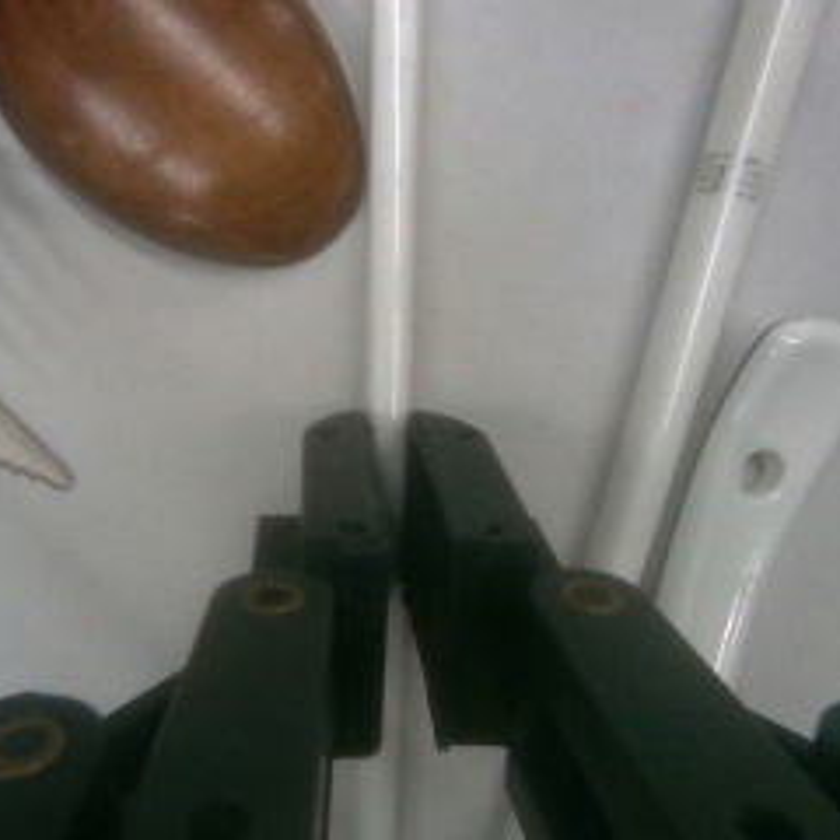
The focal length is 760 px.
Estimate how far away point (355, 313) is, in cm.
10.9
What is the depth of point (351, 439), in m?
0.089
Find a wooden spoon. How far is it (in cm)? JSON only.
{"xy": [176, 99], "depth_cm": 9.7}
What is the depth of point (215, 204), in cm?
10.0
